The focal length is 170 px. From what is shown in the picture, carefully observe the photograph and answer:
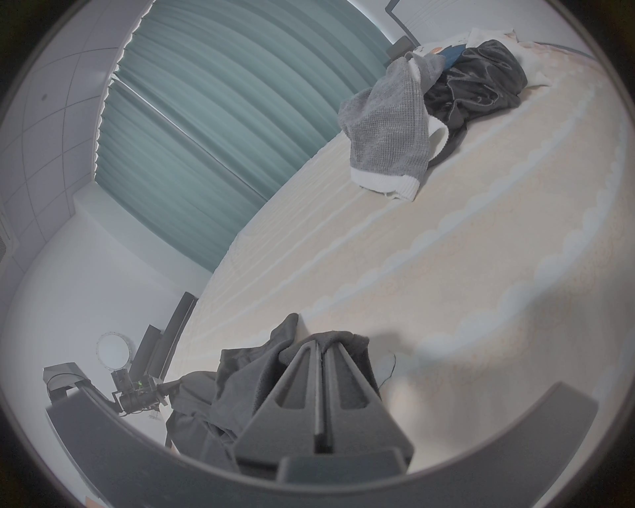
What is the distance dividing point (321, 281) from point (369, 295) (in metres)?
0.071

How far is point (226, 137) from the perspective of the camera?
1.191m

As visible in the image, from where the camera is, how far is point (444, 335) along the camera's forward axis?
0.082 m

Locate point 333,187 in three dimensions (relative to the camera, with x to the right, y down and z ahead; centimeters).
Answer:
(3.6, -14.7, 35.9)

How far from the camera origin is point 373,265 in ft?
0.520

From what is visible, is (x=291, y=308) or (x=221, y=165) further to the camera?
(x=221, y=165)

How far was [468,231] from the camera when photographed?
10.3 centimetres

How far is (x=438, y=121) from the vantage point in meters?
0.128

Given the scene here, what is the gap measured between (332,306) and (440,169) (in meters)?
0.195

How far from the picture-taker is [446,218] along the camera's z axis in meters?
0.124

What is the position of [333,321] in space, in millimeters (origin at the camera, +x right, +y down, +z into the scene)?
(15, 63, 153)

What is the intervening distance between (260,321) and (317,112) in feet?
4.845

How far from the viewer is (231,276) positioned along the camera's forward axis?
60.9cm

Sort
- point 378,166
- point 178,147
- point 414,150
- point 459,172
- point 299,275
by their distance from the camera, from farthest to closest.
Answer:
point 178,147
point 299,275
point 378,166
point 414,150
point 459,172

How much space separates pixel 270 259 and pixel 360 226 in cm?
24.2

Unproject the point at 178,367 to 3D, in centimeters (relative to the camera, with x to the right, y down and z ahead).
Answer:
(-61.0, 49.4, 53.2)

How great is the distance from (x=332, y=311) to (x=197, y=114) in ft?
6.077

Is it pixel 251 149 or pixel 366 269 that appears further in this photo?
pixel 251 149

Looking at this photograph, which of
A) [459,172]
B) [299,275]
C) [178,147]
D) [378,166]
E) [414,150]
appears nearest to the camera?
[459,172]

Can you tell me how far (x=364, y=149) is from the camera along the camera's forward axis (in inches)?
8.46

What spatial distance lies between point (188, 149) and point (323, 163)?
1.518 meters

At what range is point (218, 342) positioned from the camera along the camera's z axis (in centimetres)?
33.8

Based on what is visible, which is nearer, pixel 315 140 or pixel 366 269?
pixel 366 269
